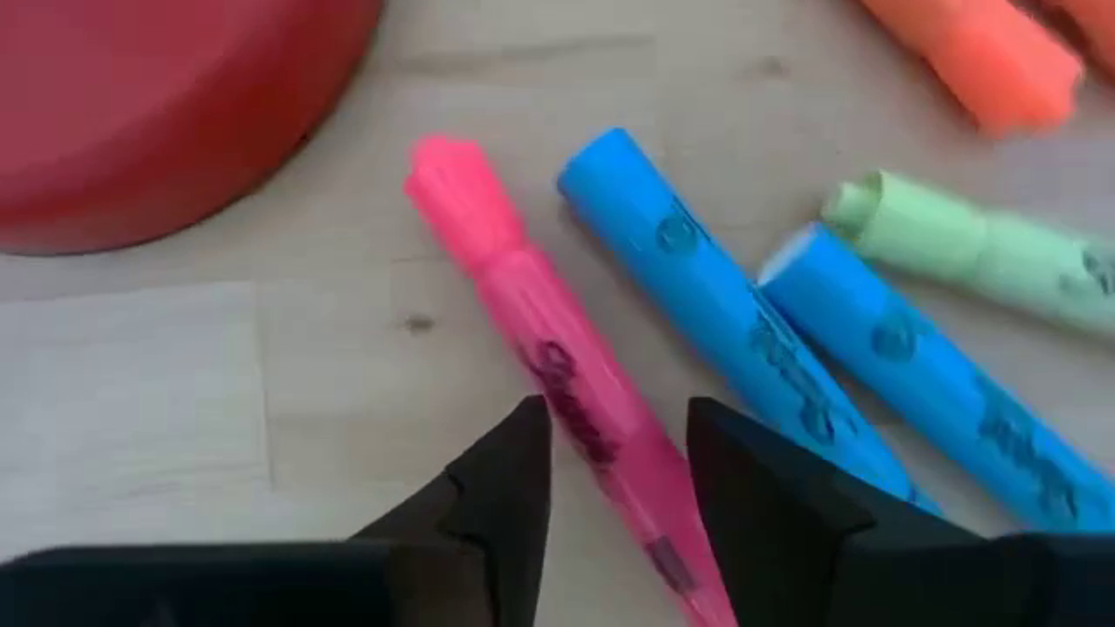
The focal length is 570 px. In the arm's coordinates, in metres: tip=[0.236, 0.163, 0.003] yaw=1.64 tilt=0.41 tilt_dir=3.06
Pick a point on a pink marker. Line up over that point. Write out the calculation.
Pink marker: at (549, 373)
Spot straight below the gripper: (613, 417)
Error right in the image ~ -0.012 m
Error up in the image ~ 0.009 m
Image right, in the arm's axes = (cos(yaw), sin(yaw)) = (cos(1.64), sin(1.64)) = (-0.069, 0.998)
Image up, in the arm's axes = (-sin(yaw), cos(yaw)) = (-0.998, -0.069)
Move = error right * image right + error up * image up = -0.012 * (-0.069, 0.998) + 0.009 * (-0.998, -0.069) = (-0.008, -0.013) m
Goal = tip + move = (0.236, 0.163) + (-0.008, -0.013) = (0.228, 0.150) m
Length of the move = sqrt((-0.008)**2 + (-0.013)**2) = 0.015 m
Already lined up (within 0.02 m)? 0.015 < 0.02, so yes
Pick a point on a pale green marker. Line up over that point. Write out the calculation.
Pale green marker: at (976, 246)
Spot straight below the gripper: (613, 417)
Error right in the image ~ 0.079 m
Error up in the image ~ 0.036 m
Image right, in the arm's axes = (cos(yaw), sin(yaw)) = (cos(1.64), sin(1.64)) = (-0.069, 0.998)
Image up, in the arm's axes = (-sin(yaw), cos(yaw)) = (-0.998, -0.069)
Move = error right * image right + error up * image up = 0.079 * (-0.069, 0.998) + 0.036 * (-0.998, -0.069) = (-0.041, 0.076) m
Goal = tip + move = (0.236, 0.163) + (-0.041, 0.076) = (0.195, 0.239) m
Length of the move = sqrt((-0.041)**2 + 0.076**2) = 0.086 m
Already lined up (within 0.02 m)? 0.086 >= 0.02, so no
